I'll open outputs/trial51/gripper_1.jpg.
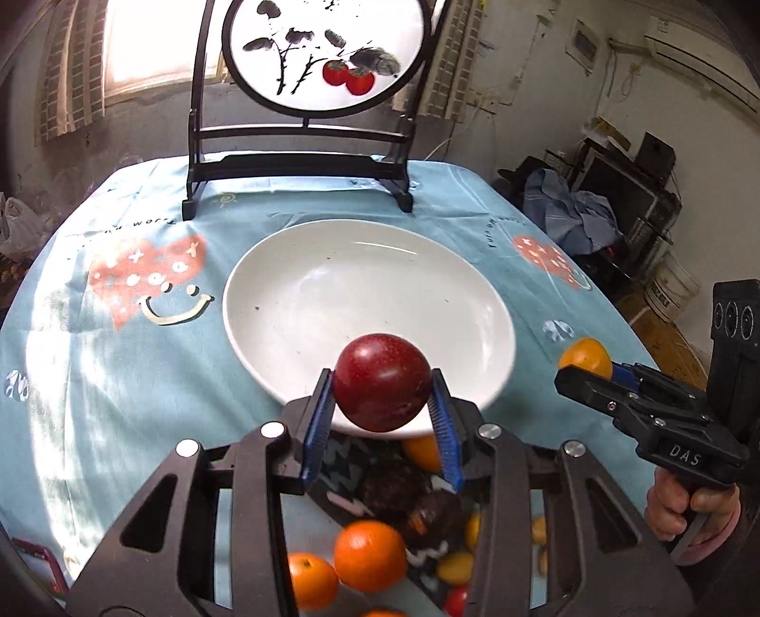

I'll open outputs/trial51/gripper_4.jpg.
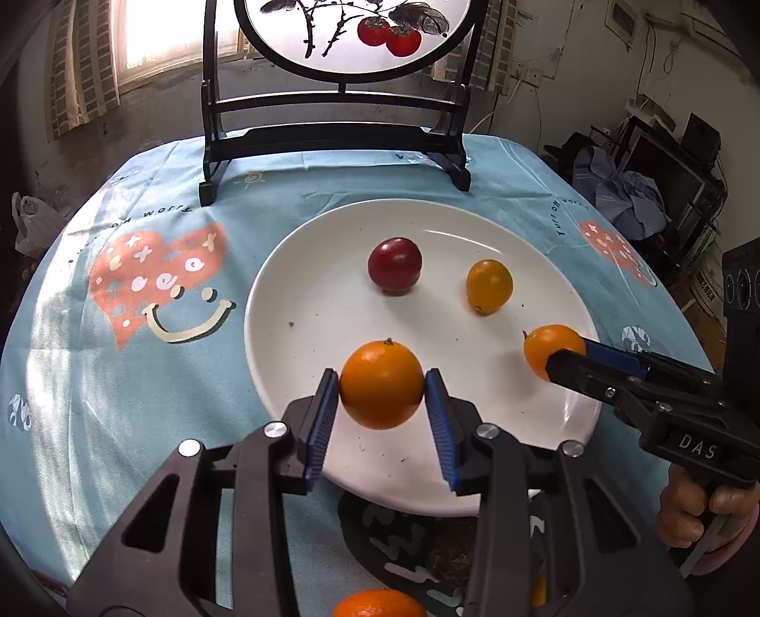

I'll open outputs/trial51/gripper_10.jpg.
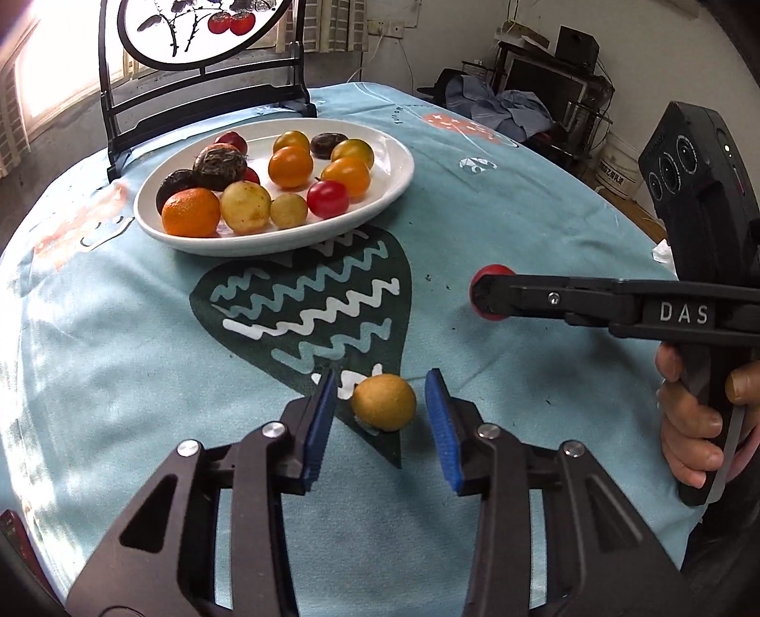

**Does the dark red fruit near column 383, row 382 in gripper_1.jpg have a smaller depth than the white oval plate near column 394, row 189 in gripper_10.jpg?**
Yes

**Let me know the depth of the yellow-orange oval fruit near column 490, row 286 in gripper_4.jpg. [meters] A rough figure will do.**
0.21

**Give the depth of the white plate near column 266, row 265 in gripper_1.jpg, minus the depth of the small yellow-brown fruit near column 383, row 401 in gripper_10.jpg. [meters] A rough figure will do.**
0.15

